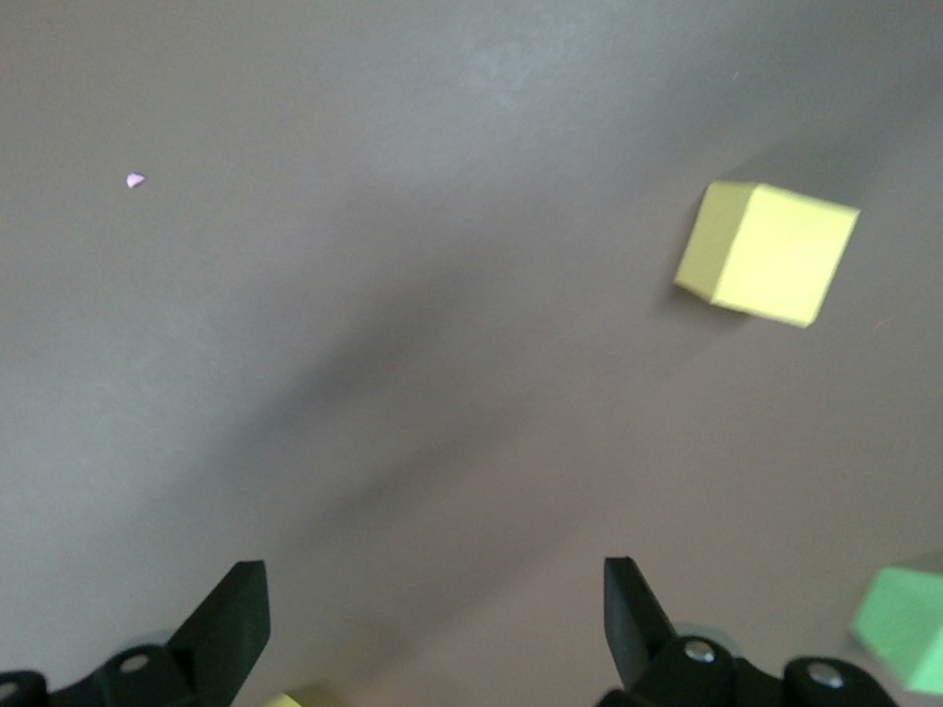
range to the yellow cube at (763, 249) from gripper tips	24.7 centimeters.
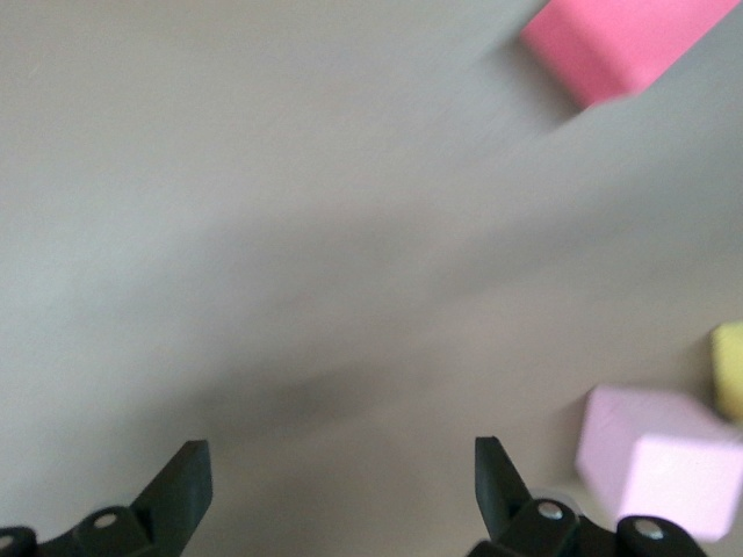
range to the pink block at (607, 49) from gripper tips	20.7 centimeters.
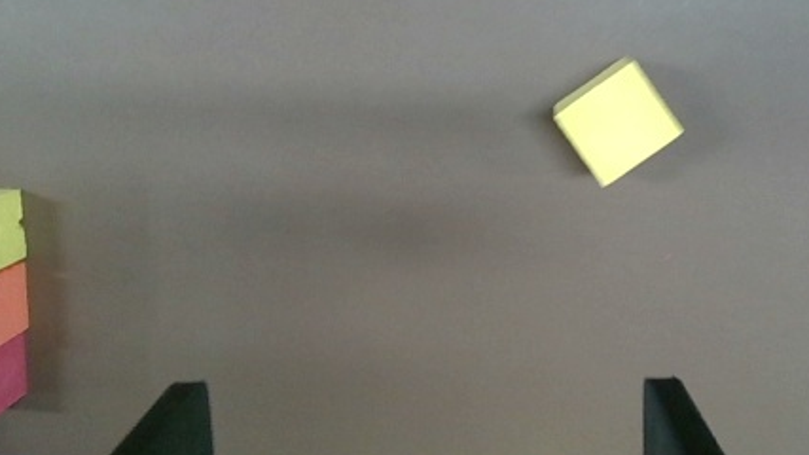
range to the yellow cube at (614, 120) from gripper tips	35.4 centimeters.
